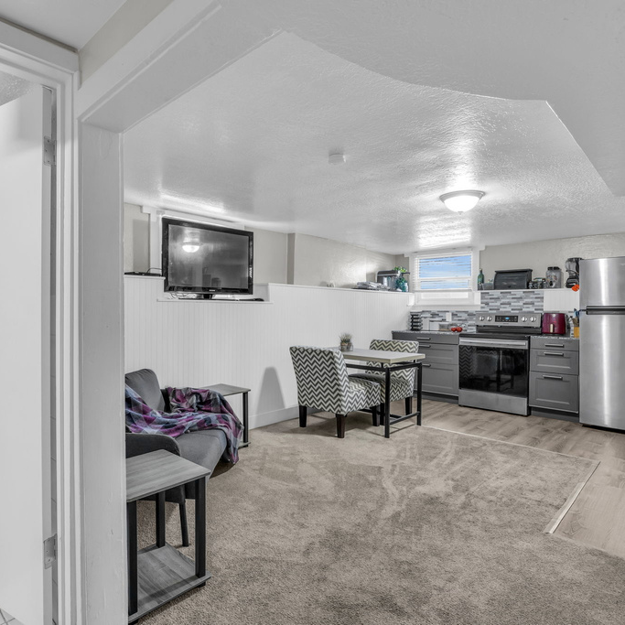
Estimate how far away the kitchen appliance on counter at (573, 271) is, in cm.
525.4
